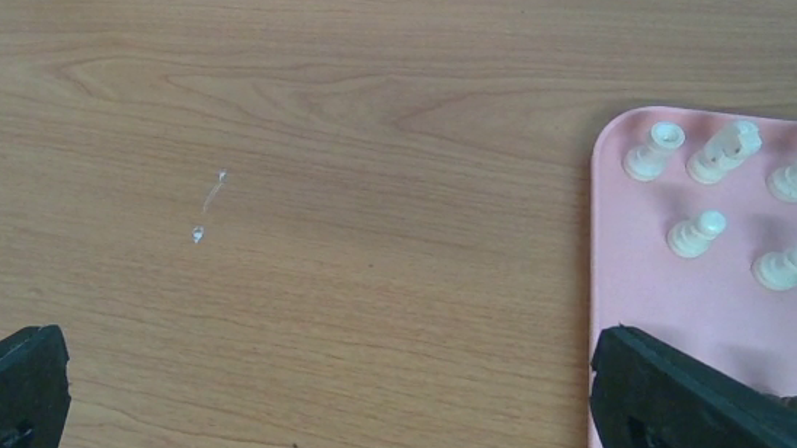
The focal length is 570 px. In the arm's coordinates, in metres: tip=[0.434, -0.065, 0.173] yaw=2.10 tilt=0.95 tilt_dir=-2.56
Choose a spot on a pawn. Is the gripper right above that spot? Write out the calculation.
Pawn: pixel (691, 236)
Spot straight below the gripper: (361, 431)
Gap right in the image ≈ 0.143 m
Gap up in the image ≈ 0.073 m
Image right, in the arm's axes = (cos(yaw), sin(yaw)) = (cos(2.10), sin(2.10)) = (-0.505, 0.863)
Image up, in the arm's axes = (-sin(yaw), cos(yaw)) = (-0.863, -0.505)
Move = gap right × image right + gap up × image up = 0.143 × (-0.505, 0.863) + 0.073 × (-0.863, -0.505) = (-0.135, 0.087) m
New position = tip + move = (0.434, -0.065) + (-0.135, 0.087) = (0.299, 0.022) m
Length of the move = √((-0.135)² + 0.087²) = 0.161 m
Lined up (within 0.02 m)? 0.161 ≥ 0.02, so no
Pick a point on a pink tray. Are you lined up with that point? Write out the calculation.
Pink tray: pixel (704, 304)
Spot straight below the gripper: (361, 431)
Gap right in the image ≈ 0.148 m
Gap up in the image ≈ 0.047 m
Image right, in the arm's axes = (cos(yaw), sin(yaw)) = (cos(2.10), sin(2.10)) = (-0.505, 0.863)
Image up, in the arm's axes = (-sin(yaw), cos(yaw)) = (-0.863, -0.505)
Move = gap right × image right + gap up × image up = 0.148 × (-0.505, 0.863) + 0.047 × (-0.863, -0.505) = (-0.115, 0.104) m
New position = tip + move = (0.434, -0.065) + (-0.115, 0.104) = (0.319, 0.039) m
Length of the move = √((-0.115)² + 0.104²) = 0.155 m
Lined up (within 0.02 m)? 0.155 ≥ 0.02, so no
